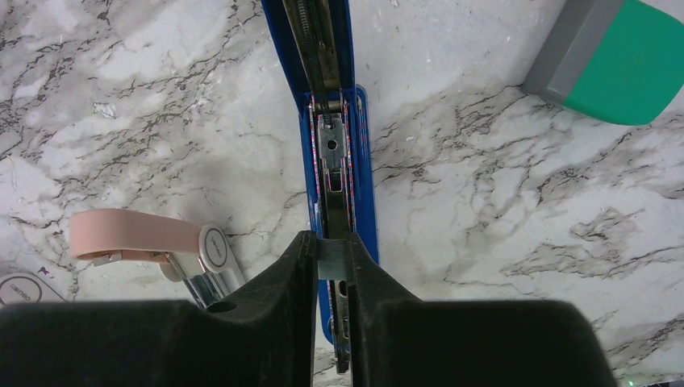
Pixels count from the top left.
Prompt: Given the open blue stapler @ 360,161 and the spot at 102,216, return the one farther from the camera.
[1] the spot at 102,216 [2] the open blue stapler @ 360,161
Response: [2] the open blue stapler @ 360,161

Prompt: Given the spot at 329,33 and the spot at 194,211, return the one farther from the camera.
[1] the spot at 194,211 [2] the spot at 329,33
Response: [1] the spot at 194,211

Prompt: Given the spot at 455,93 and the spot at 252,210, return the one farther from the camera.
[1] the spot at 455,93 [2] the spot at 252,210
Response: [2] the spot at 252,210

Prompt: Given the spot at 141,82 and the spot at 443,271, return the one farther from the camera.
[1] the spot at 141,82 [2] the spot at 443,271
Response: [2] the spot at 443,271

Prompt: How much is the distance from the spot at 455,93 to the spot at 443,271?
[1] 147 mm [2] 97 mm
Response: [2] 97 mm

